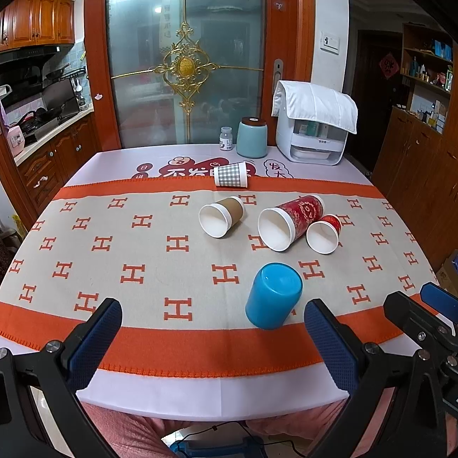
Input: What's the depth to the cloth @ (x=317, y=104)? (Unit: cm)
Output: 55.0 centimeters.
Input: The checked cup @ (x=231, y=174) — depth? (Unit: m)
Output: 0.551 meters.
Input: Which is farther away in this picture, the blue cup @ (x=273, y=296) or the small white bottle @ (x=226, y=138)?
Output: The small white bottle.
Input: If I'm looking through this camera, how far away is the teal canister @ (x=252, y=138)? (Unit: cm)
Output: 68.2 centimeters.
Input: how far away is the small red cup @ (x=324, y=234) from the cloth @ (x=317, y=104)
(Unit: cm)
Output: 46.9 centimeters.
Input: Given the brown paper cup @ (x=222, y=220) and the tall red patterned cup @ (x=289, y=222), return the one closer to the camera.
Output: The tall red patterned cup.
